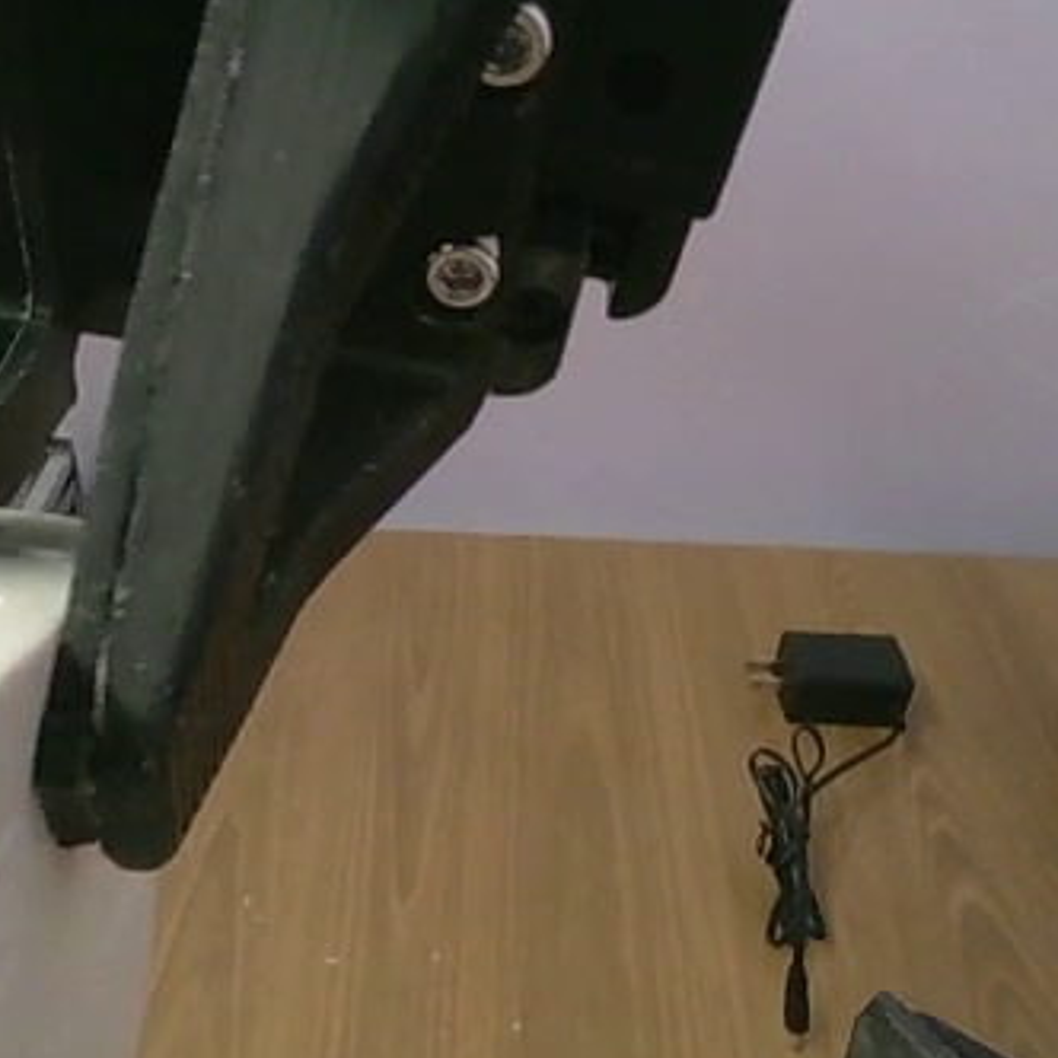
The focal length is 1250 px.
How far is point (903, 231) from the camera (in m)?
0.59
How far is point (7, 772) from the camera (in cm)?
5.6
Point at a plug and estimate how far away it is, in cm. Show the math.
Position in the image: (836, 677)
Opposite edges: (753, 675), (912, 683)
Size in the image = sqrt((912 - 753)^2 + (683 - 675)^2) = 159 px
Real size: about 6.7 cm
Distance = focal length * real size / size in the image = 1250 * 6.7 / 159 = 52.7 cm
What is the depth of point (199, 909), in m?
0.45
